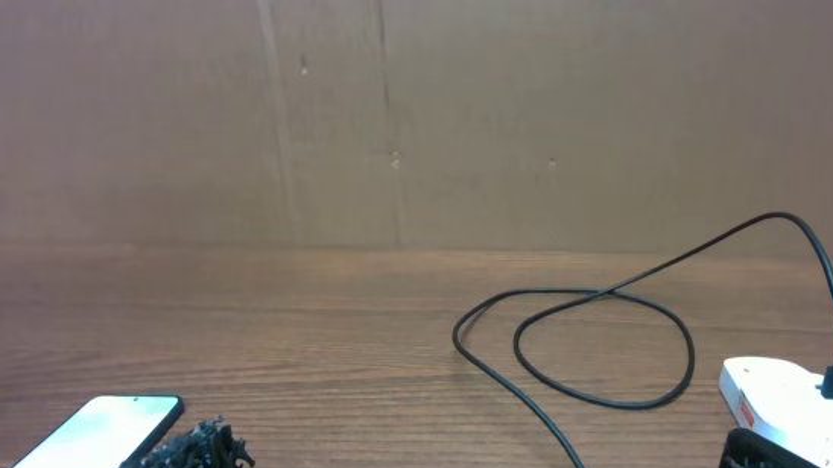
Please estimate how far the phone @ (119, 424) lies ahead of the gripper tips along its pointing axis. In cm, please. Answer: 20.0 cm
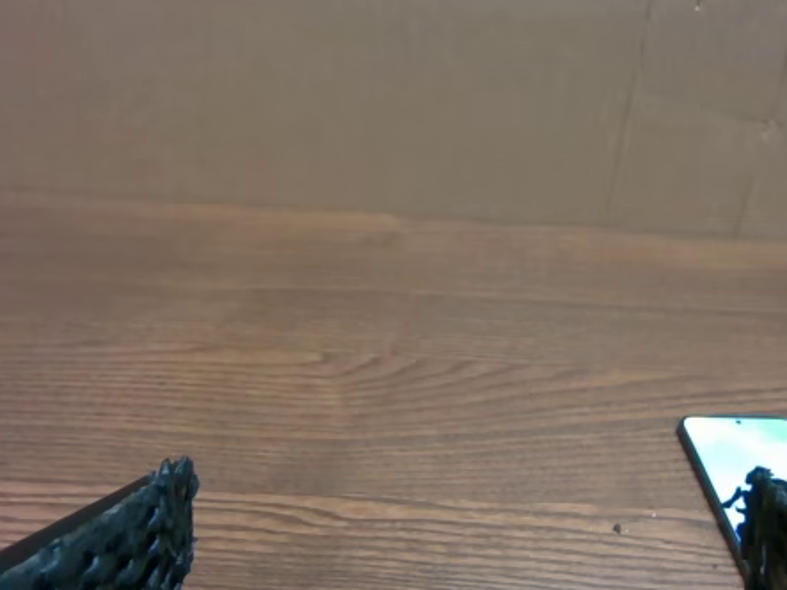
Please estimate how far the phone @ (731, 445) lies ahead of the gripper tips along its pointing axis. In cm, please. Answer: 19.6 cm
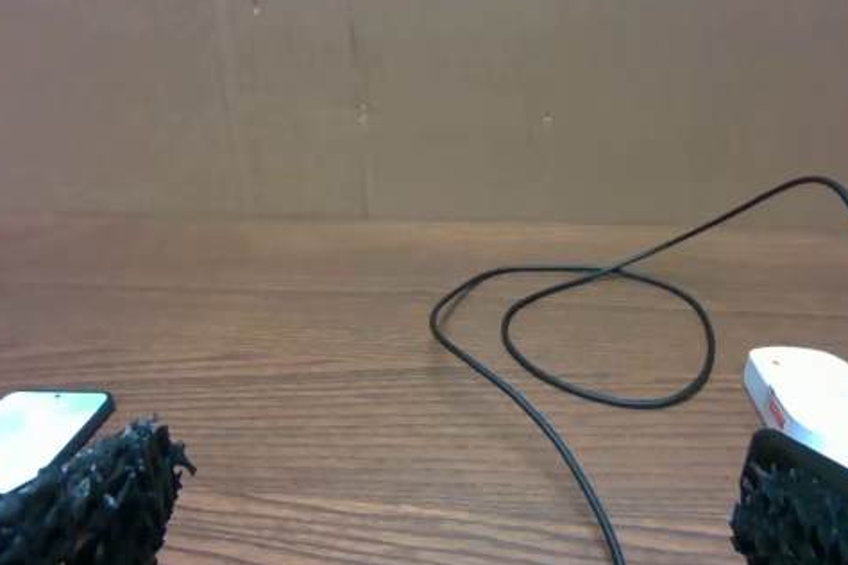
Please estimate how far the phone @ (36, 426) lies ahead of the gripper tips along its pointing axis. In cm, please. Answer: 19.9 cm
